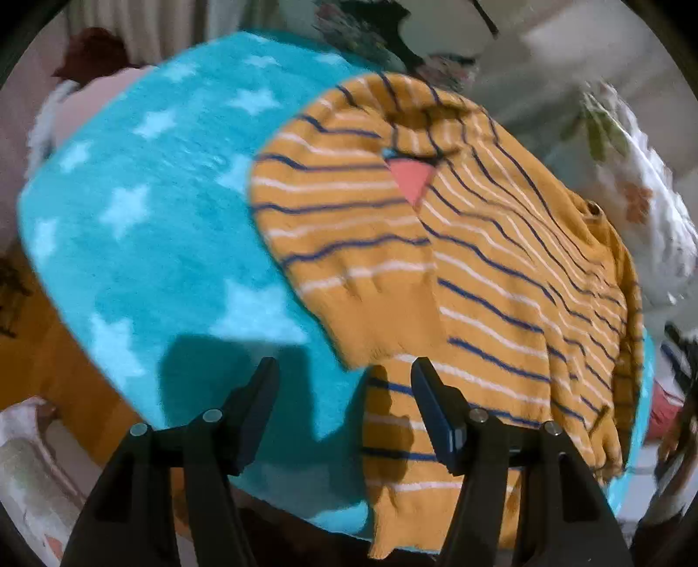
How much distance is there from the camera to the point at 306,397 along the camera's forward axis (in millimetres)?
144

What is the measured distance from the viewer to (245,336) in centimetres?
14.6

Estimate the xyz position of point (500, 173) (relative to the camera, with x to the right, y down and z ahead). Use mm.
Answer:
(173, -133, 247)

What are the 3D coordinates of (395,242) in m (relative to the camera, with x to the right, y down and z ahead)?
(0.034, -0.034, 0.183)

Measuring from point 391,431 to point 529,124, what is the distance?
507mm

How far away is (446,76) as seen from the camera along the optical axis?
0.299m

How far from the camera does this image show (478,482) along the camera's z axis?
0.155ft

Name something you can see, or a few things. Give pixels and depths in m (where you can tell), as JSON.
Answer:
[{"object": "turquoise star blanket", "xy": [152, 244], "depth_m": 0.147}, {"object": "patterned cushion", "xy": [392, 34]}, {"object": "small mustard-yellow sweater", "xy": [471, 261], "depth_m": 0.200}]

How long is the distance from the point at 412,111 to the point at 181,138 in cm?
22.9

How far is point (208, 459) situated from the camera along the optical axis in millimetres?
54

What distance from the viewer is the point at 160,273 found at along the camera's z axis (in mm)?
143

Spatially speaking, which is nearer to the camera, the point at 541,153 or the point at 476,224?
the point at 476,224

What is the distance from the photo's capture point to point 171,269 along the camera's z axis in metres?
0.146

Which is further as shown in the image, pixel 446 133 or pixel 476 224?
pixel 446 133

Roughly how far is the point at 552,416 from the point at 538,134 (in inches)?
17.35

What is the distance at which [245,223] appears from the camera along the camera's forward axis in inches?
6.67

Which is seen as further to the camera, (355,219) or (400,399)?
(355,219)

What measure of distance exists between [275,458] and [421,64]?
0.492 metres
